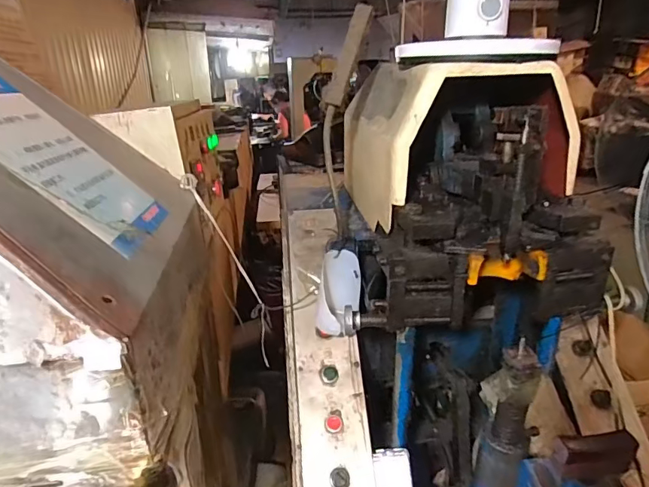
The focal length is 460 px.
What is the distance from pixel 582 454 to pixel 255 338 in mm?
1434

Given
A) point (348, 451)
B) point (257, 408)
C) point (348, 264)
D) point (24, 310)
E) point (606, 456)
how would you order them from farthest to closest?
1. point (257, 408)
2. point (348, 264)
3. point (348, 451)
4. point (606, 456)
5. point (24, 310)

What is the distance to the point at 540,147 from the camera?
627mm

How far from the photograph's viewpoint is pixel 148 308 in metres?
0.497

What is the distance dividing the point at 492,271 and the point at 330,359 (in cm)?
34.8

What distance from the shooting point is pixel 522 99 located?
80.4cm

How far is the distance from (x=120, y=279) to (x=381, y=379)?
0.736 metres

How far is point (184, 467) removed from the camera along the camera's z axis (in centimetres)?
58.3

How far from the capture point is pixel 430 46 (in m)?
0.744

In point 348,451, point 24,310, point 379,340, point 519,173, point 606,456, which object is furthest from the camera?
point 379,340

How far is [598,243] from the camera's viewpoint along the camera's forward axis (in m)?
0.700

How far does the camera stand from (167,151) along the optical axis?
2.807 feet

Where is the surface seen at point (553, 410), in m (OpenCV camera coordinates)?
(0.411, 0.299, 0.817)

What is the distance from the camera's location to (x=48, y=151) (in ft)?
1.873

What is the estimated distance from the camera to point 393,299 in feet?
2.344

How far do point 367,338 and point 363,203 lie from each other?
0.310 meters

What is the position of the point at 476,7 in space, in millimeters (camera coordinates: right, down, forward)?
(239, -370, 716)

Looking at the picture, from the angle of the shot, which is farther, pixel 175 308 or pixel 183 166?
pixel 183 166

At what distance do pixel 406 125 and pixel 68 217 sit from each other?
48.0 centimetres

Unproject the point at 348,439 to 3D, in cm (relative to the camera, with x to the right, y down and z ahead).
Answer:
(4.4, 35.3, 82.4)

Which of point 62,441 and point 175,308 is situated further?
point 175,308

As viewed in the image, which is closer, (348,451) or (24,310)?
(24,310)

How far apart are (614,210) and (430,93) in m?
2.146
